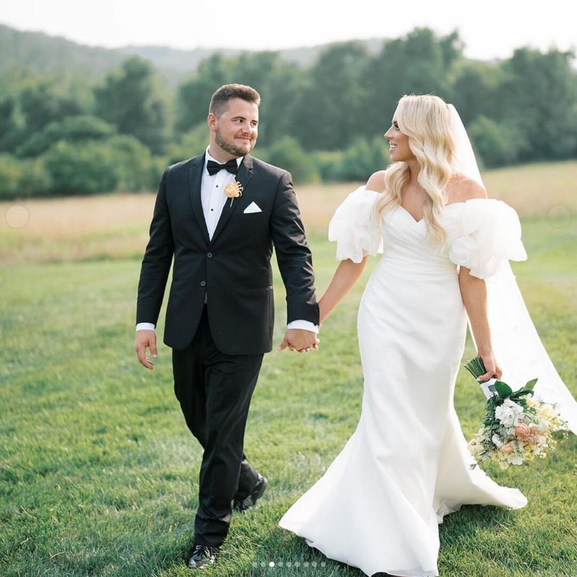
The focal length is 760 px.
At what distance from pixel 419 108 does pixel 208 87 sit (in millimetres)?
49801

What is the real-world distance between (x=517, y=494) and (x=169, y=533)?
2134 millimetres

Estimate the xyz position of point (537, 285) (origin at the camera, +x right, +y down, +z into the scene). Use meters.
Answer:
(4.03, -0.06, 12.34)

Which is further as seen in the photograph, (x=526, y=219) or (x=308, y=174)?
(x=308, y=174)

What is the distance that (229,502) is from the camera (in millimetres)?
4199

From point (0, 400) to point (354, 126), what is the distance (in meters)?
45.9

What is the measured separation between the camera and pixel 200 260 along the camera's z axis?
13.5ft

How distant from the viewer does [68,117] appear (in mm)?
45094

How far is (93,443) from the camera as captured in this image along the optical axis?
6.24 metres

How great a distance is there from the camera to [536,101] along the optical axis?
4997 cm

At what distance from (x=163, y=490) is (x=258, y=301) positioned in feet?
5.86

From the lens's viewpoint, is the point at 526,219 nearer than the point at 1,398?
No

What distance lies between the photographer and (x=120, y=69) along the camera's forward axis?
170 feet

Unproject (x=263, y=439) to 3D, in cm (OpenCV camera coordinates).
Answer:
(-20, 120, 607)

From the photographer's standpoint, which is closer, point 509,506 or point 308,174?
point 509,506

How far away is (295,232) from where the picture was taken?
13.6ft

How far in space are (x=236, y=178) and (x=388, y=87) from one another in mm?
51114

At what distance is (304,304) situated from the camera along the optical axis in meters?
4.07

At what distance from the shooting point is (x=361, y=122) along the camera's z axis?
51531 mm

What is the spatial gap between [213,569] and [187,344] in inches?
46.5

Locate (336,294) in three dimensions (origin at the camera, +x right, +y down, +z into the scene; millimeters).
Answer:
(276, 35, 4352)

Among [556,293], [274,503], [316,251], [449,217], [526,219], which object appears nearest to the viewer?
[449,217]

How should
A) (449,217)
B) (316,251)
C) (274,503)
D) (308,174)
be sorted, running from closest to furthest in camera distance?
(449,217)
(274,503)
(316,251)
(308,174)
